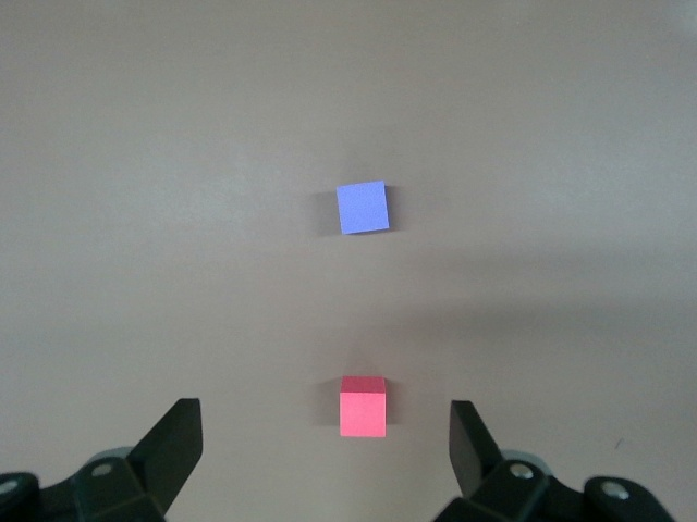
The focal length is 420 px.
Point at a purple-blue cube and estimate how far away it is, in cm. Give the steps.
Position in the image: (362, 208)
Endpoints: (360, 183), (366, 232)
Apparent size = √((366 - 360)² + (232 - 183)²) = 49 px
True size ≈ 6.1 cm
Distance from the camera = focal length · true size / apparent size = 420 · 6.1 / 49 = 52.3 cm
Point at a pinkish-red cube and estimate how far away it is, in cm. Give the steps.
Position in the image: (362, 406)
Endpoints: (363, 376), (363, 437)
Apparent size = 437 - 376 = 61 px
True size ≈ 8.1 cm
Distance from the camera = focal length · true size / apparent size = 420 · 8.1 / 61 = 55.8 cm
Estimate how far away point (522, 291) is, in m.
0.596
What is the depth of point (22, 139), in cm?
58.8
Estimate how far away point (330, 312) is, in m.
0.605
